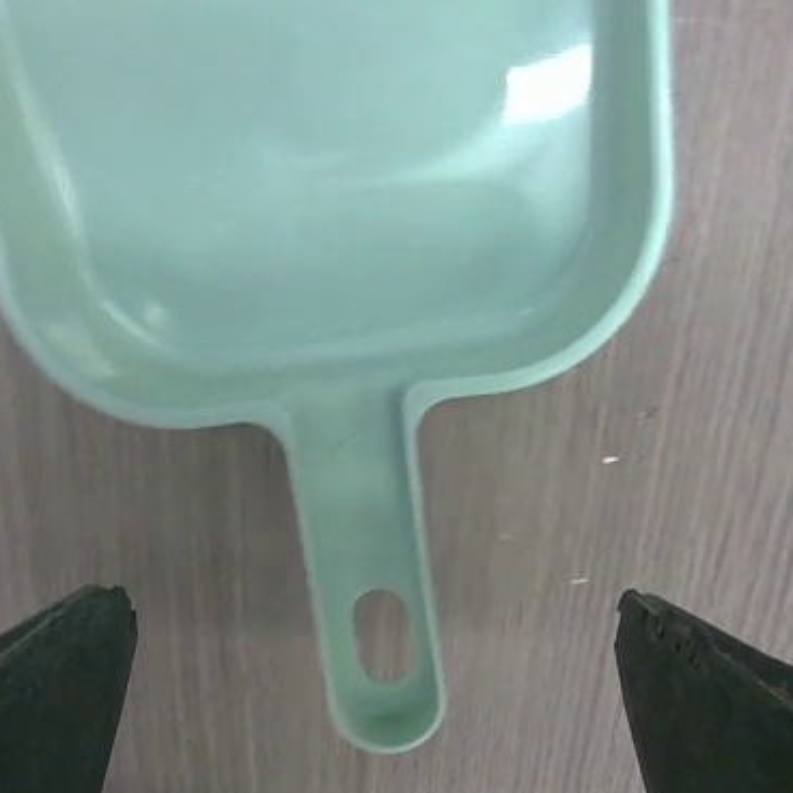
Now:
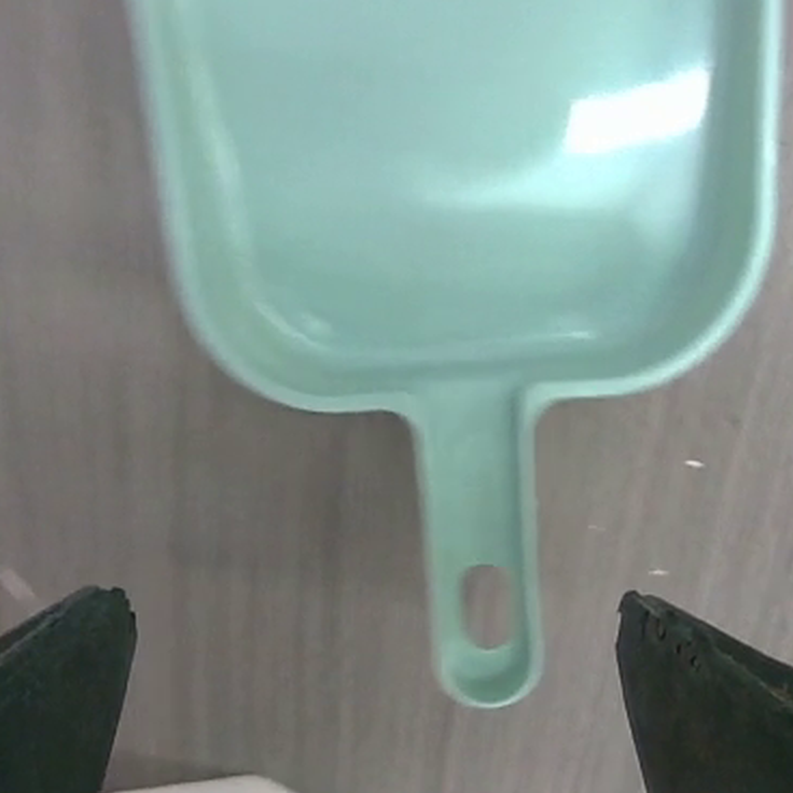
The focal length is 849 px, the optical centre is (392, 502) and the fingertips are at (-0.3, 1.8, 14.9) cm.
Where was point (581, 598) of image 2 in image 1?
[496, 616]
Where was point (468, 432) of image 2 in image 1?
[345, 441]
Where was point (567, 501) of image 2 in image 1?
[473, 510]
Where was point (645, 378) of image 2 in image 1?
[547, 368]
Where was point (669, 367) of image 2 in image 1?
[572, 353]
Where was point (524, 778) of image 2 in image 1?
out of view
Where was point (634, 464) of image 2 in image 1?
[545, 465]
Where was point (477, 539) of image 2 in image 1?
[365, 561]
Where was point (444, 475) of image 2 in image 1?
[322, 491]
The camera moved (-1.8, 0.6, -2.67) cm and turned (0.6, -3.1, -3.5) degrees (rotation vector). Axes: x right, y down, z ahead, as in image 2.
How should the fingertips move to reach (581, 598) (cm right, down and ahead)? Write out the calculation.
Match in image 1: (496, 616)
Lens distortion: small
With the camera's turn undone = (496, 616) rotated by (-0.6, 3.1, 3.5) degrees = (536, 634)
Parallax in x = 536 − 581 = -45 px
Pixels from centre = 536 − 392 = 144 px
Depth = (focal length × move right − pixels from centre × move ahead) / parallax = (849 × (-1.8) − 144 × (-2.67)) / (-45) = (-1528.2 − (-384.48)) / (-45) = -1143.72 / (-45) = 25.4 cm
Right of the camera = (x − centre x) × depth / focal length = (581 − 392) × 25.4 / 849 = 5.7 cm
Down from the camera = (y − centre y) × depth / focal length = (598 − 502) × 25.4 / 849 = 2.9 cm
Offset = (right, down, depth) − fingertips = (5.7, 2.9, 25.4) − (-0.3, 1.8, 14.9) = (6.0, 1.1, 10.5) cm
If I closed now, would that point be between the fingertips? no
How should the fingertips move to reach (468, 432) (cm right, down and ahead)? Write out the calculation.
Match in image 1: (345, 441)
Lens distortion: small
With the camera's turn undone = (345, 441) rotated by (-0.6, 3.1, 3.5) degrees = (395, 449)
Parallax in x = 395 − 468 = -73 px
Pixels from centre = 395 − 392 = 3 px
Depth = (focal length × move right − pixels from centre × move ahead) / parallax = (849 × (-1.8) − 3 × (-2.67)) / (-73) = (-1528.2 − (-8.01)) / (-73) = -1520.19 / (-73) = 20.8 cm
Right of the camera = (x − centre x) × depth / focal length = (468 − 392) × 20.8 / 849 = 1.9 cm
Down from the camera = (y − centre y) × depth / focal length = (432 − 502) × 20.8 / 849 = -1.7 cm
Offset = (right, down, depth) − fingertips = (1.9, -1.7, 20.8) − (-0.3, 1.8, 14.9) = (2.2, -3.5, 5.9) cm
If I closed now, would that point be between the fingertips? no
